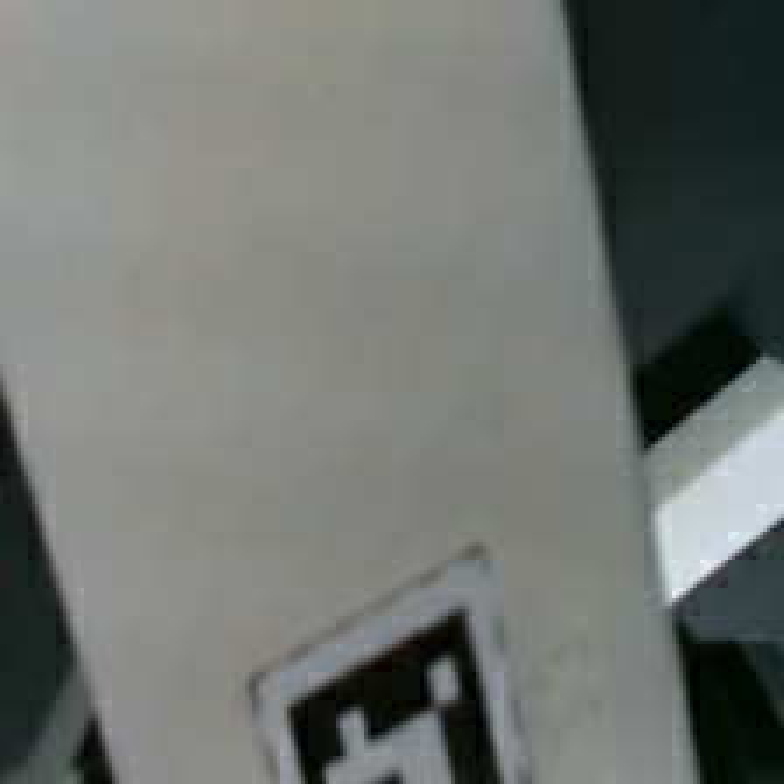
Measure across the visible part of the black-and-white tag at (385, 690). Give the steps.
Actual span ≈ 2.6 cm
Opposite edges: (260, 715), (507, 666)
Span in the image = √((507 − 260)² + (715 − 666)²) = 252 px
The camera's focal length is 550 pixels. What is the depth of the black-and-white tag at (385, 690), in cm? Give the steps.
Depth = focal length × actual span / span in the image = 550 × 2.6 / 252 = 5.7 cm
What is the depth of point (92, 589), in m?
0.057
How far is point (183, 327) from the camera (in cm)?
5.4
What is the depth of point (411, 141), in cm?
5.1
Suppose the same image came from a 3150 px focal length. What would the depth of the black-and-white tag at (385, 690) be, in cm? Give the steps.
Depth = focal length × actual span / span in the image = 3150 × 2.6 / 252 = 32.5 cm
